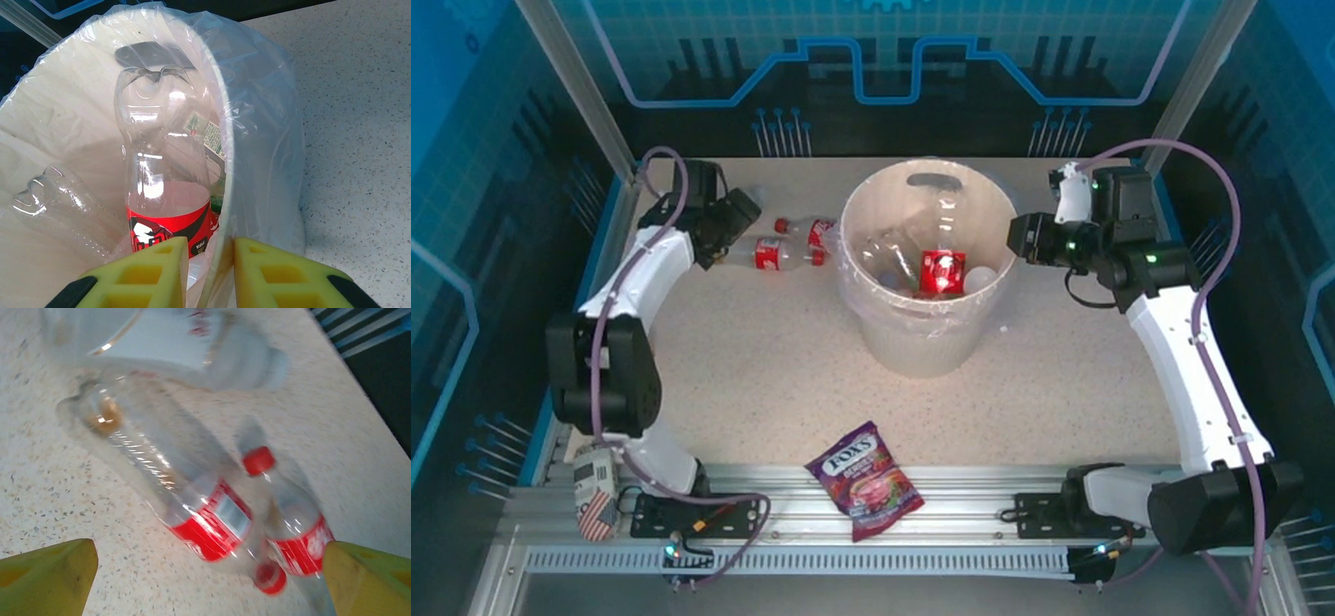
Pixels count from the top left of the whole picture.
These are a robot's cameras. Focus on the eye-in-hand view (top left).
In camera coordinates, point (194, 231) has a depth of 7.8 inches.
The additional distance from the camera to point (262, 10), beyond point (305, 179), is 5.7 inches.
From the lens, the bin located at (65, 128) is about 10.2 inches away.
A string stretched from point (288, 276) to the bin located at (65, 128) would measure 10.3 inches.
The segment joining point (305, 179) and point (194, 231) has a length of 9.0 inches.
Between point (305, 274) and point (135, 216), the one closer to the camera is point (305, 274).
